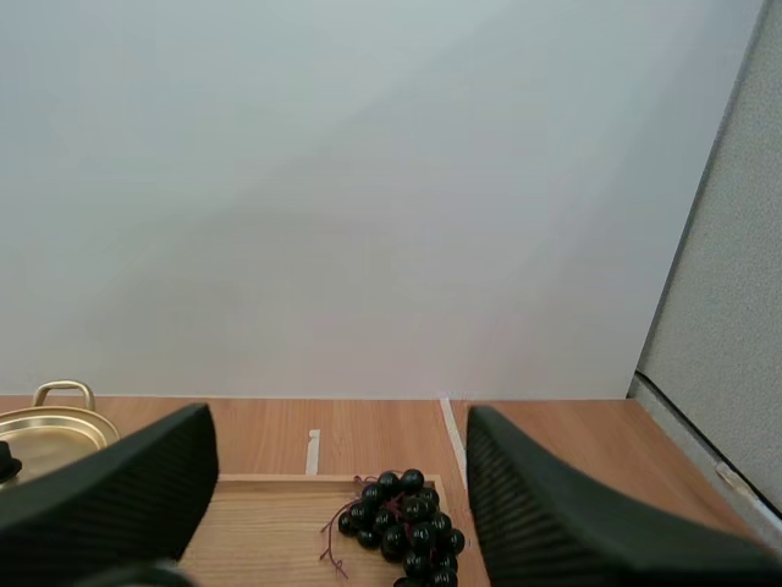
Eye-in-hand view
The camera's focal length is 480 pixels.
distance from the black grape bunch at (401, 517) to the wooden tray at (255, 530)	12.9cm.
